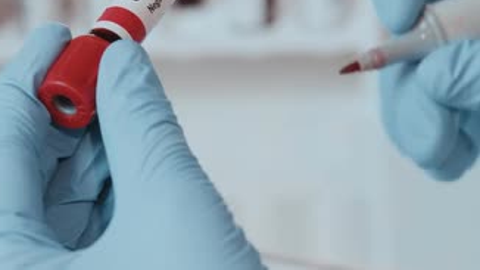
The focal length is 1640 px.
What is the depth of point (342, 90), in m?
0.645
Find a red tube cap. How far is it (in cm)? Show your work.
Location: (74, 83)
Edges: (61, 124), (89, 36)
Span in pixels = √((89 - 61)² + (124 - 36)²) = 92 px
Real span ≈ 2.4 cm
Depth = focal length × real span / span in pixels = 1640 × 2.4 / 92 = 42.8 cm
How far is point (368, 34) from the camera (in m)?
0.596
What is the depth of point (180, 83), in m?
0.652
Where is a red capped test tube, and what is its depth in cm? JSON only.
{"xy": [130, 14], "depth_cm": 42.6}
